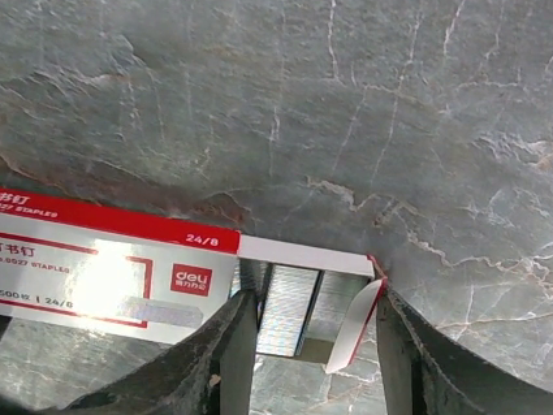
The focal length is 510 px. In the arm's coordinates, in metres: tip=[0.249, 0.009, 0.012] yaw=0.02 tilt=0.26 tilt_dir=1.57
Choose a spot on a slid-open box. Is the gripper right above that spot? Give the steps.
Slid-open box: pixel (43, 258)
Going straight down, the gripper lands at: (315, 301)
Error right in the image ≈ -0.068 m
Error up in the image ≈ 0.024 m
Image right, in the arm's axes = (cos(yaw), sin(yaw)) = (cos(0.02), sin(0.02)) = (1.000, 0.020)
Image up, in the arm's axes = (-sin(yaw), cos(yaw)) = (-0.020, 1.000)
Move = error right × image right + error up × image up = -0.068 × (1.000, 0.020) + 0.024 × (-0.020, 1.000) = (-0.068, 0.023) m
Goal = tip + move = (0.249, 0.009) + (-0.068, 0.023) = (0.181, 0.032) m
Distance to move = √((-0.068)² + 0.023²) = 0.072 m
Lined up (within 0.02 m)? 0.072 ≥ 0.02, so no
